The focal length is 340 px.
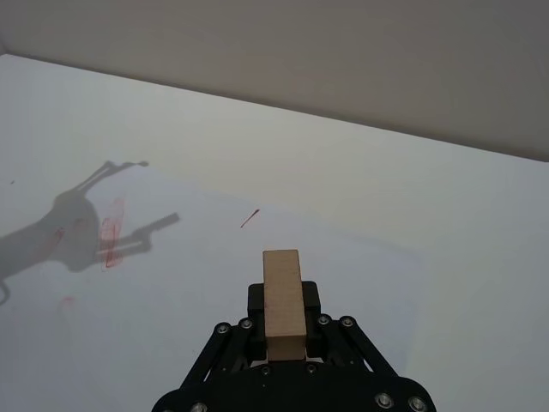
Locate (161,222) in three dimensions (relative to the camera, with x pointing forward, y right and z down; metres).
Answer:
(0.277, -0.091, 0.013)

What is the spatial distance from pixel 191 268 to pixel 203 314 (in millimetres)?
39

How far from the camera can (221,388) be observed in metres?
0.10

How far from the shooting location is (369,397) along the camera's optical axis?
9.7 cm

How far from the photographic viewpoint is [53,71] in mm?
473

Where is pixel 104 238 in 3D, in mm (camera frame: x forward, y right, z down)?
(272, -137, 26)

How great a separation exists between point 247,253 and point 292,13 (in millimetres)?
211

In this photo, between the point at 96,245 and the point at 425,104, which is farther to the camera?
the point at 425,104

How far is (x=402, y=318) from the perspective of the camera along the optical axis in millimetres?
208

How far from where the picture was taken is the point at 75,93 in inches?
16.80

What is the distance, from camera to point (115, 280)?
246mm

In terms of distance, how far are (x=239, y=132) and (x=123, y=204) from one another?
0.425 ft

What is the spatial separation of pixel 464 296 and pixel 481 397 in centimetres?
5.8

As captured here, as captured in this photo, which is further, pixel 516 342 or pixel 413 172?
pixel 413 172

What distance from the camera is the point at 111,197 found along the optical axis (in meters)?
0.30

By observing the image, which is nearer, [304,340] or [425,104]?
[304,340]

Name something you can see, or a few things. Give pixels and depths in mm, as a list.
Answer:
- stamp (283, 296): 155 mm

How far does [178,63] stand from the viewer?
40.2 cm
